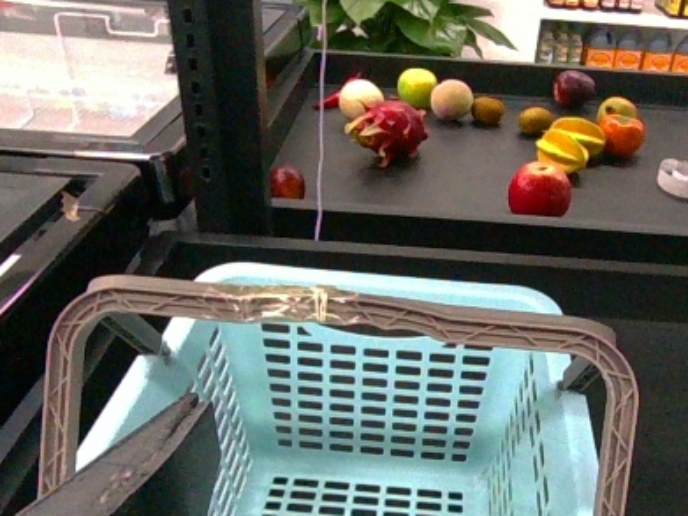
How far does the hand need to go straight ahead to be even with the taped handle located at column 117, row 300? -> Approximately 21.0 centimetres
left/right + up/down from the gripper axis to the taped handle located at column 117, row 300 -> Left 15.8 centimetres and down 10.0 centimetres
